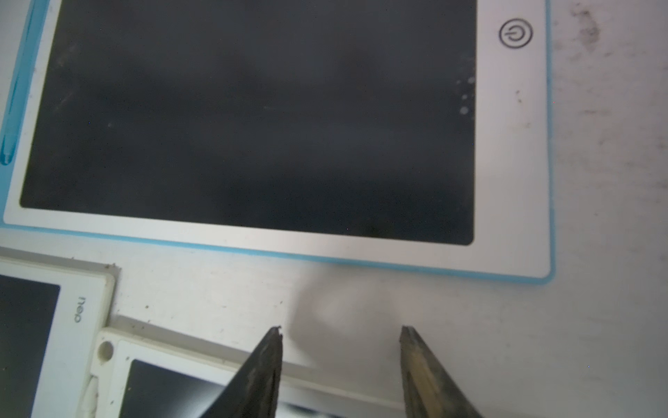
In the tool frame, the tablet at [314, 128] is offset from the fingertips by 1.0 cm to the left, 7.1 cm up and 4.3 cm forward.
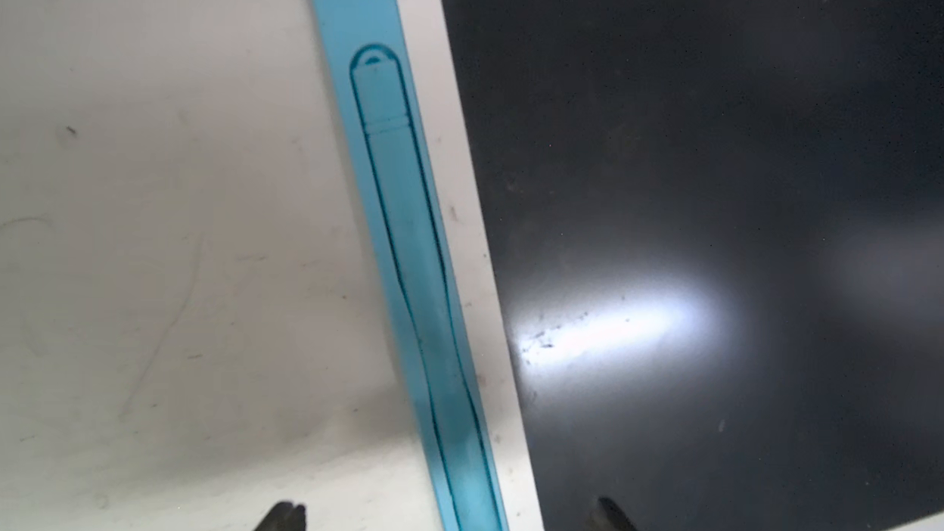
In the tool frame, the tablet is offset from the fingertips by 6.9 cm to the right, 7.1 cm up and 5.6 cm forward.
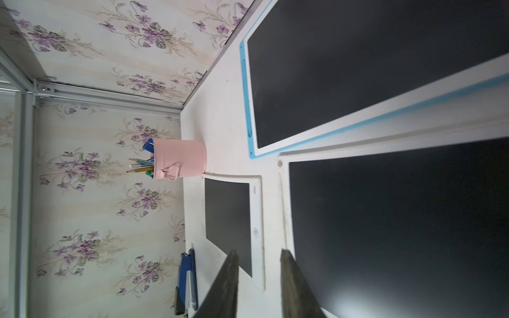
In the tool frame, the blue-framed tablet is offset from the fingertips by 7.7 cm to the right, 8.6 cm up and 11.8 cm forward.
